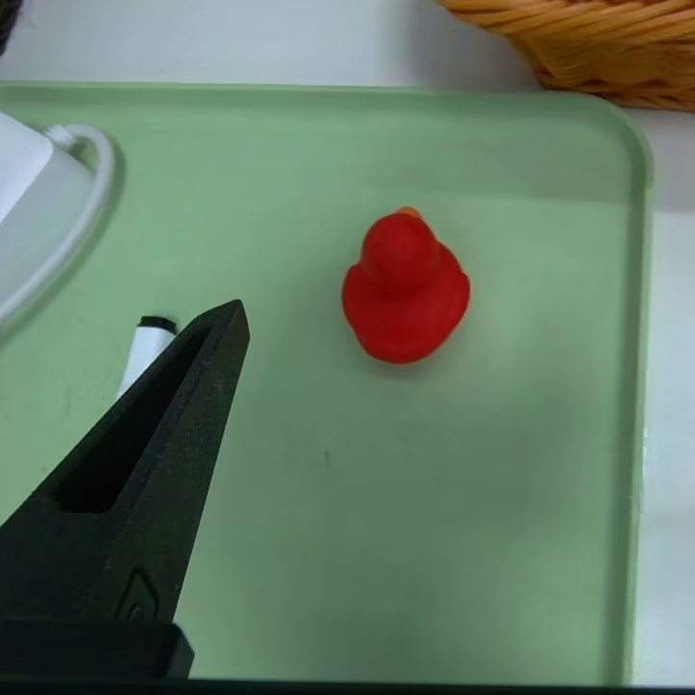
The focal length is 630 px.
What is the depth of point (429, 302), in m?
0.22
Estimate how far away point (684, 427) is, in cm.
22.2
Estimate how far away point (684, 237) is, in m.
0.24
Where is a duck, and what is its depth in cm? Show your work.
Location: (404, 289)
Endpoints: (353, 331), (448, 249)
Size in the image = √((448 - 353)² + (331 - 249)²) = 125 px
Real size ≈ 4.4 cm
Distance = focal length × real size / size in the image = 630 × 4.4 / 125 = 22.2 cm
